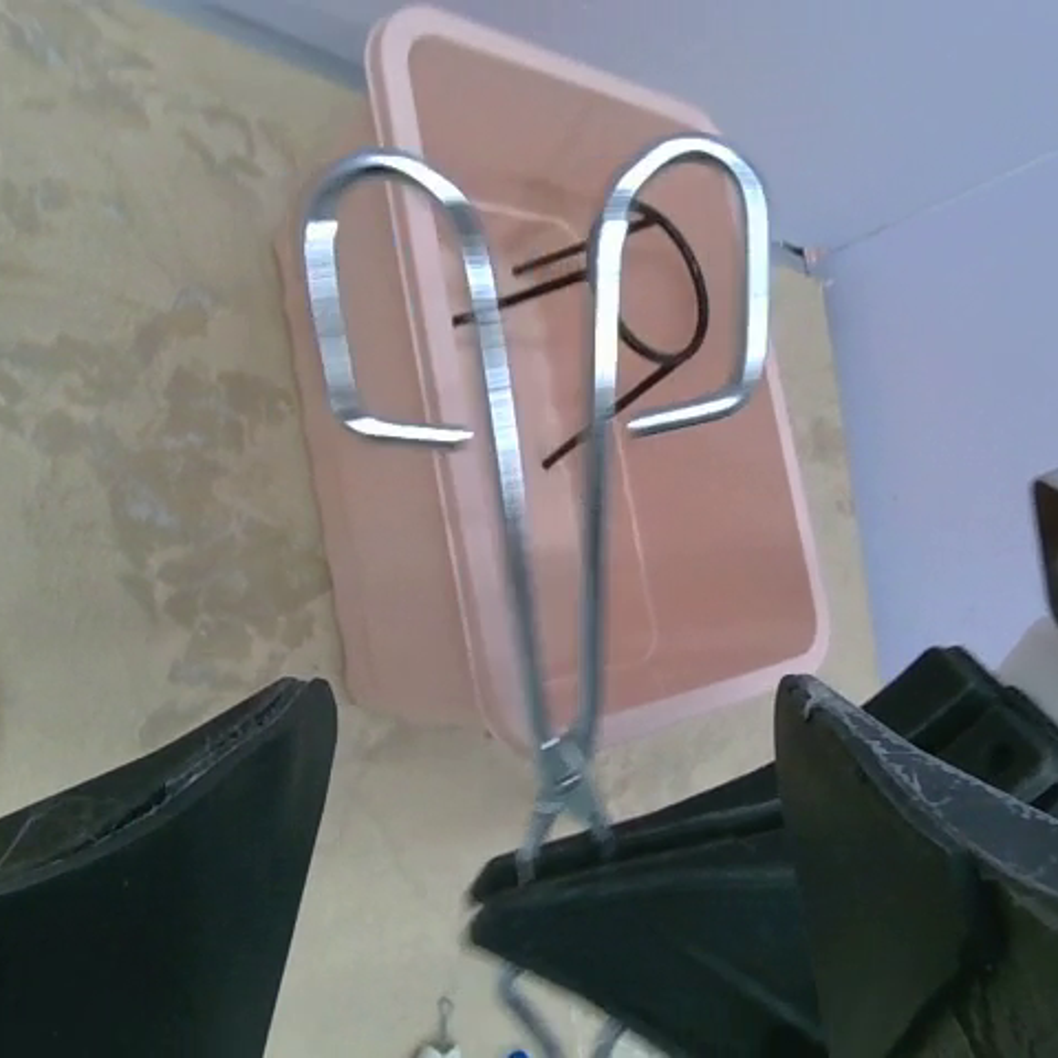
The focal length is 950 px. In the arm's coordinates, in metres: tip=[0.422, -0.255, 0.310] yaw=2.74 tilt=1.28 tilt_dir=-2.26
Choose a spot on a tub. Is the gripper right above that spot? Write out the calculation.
Tub: pixel (754, 552)
Going straight down, the gripper lands at: (39, 789)
Gap right in the image ≈ 0.281 m
Gap up in the image ≈ 0.129 m
Image right, in the arm's axes = (cos(yaw), sin(yaw)) = (cos(2.74), sin(2.74)) = (-0.920, 0.391)
Image up, in the arm's axes = (-sin(yaw), cos(yaw)) = (-0.391, -0.920)
Move = gap right × image right + gap up × image up = 0.281 × (-0.920, 0.391) + 0.129 × (-0.391, -0.920) = (-0.309, -0.009) m
Target = tip + move = (0.422, -0.255) + (-0.309, -0.009) = (0.113, -0.264) m
Distance to move = √((-0.309)² + (-0.009)²) = 0.309 m
Lined up (within 0.02 m)? 0.309 ≥ 0.02, so no
